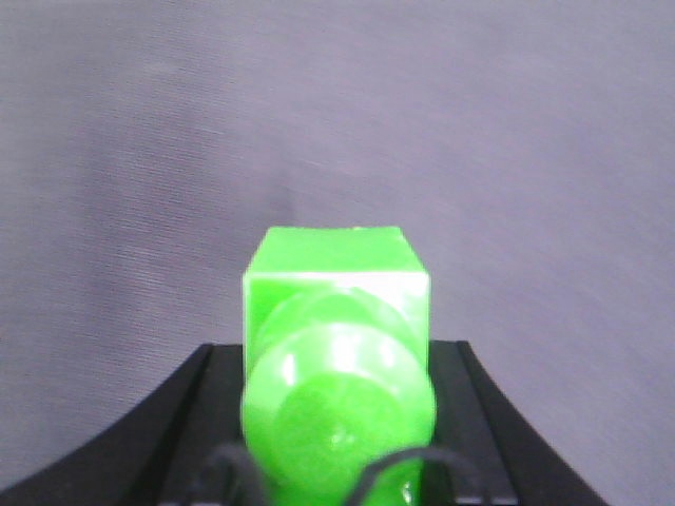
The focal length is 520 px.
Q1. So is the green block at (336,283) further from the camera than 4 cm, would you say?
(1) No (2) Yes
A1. (2)

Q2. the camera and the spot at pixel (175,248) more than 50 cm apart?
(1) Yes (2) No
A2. (2)

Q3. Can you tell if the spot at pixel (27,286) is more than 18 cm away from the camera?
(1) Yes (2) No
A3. (1)

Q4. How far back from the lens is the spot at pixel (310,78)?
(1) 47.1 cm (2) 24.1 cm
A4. (2)

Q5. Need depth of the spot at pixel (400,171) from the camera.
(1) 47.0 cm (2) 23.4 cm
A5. (2)

